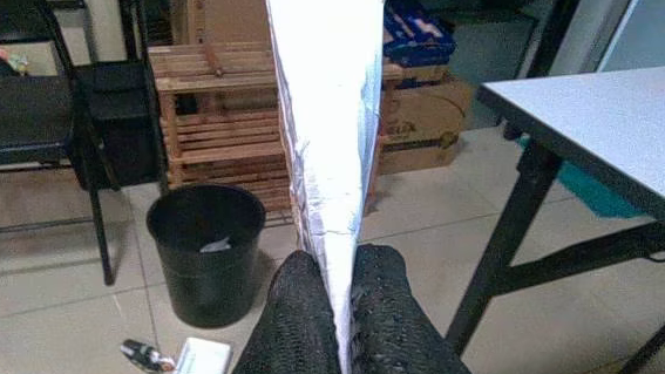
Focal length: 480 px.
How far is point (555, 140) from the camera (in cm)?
44.7
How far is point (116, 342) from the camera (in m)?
1.04
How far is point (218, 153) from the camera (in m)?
1.17
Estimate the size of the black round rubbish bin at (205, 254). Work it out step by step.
Physical size ≈ 32.2 cm
Edges: (205, 184), (205, 326)
Size in pixels = 326 - 184 = 142 px
